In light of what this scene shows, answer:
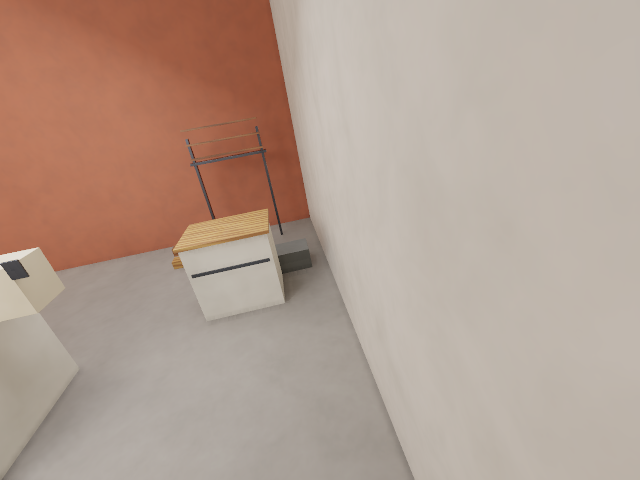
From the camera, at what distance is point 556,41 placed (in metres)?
0.293

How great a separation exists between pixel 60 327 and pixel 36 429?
1281mm

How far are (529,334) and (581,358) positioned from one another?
0.076 m

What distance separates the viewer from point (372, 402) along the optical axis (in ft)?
5.555

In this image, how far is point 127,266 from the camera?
391.7 cm

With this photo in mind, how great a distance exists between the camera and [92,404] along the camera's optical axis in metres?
1.996

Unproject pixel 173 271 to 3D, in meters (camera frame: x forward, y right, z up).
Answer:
(3.572, -1.763, -0.379)

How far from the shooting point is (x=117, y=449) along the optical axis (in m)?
1.686

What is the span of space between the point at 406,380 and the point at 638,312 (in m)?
0.955

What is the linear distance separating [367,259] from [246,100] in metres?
3.184

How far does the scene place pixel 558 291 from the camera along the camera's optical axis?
0.355 m

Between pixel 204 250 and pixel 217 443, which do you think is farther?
pixel 204 250

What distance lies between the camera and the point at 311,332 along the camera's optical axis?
227.4 centimetres

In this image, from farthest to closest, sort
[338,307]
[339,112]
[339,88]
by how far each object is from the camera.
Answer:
[338,307]
[339,112]
[339,88]

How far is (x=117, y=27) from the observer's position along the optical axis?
10.470 ft

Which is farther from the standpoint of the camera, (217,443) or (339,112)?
(217,443)

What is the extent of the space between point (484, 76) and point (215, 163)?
155.41 inches

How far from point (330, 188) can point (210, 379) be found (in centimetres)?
152.5

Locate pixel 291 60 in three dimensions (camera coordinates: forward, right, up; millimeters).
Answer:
(2495, -240, 1509)

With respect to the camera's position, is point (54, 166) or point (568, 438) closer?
point (568, 438)

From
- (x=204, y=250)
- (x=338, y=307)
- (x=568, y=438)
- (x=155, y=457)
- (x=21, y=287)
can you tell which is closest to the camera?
(x=568, y=438)

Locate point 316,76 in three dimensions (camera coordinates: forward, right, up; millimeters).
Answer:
(1559, -18, 859)

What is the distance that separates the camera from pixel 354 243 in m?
1.525
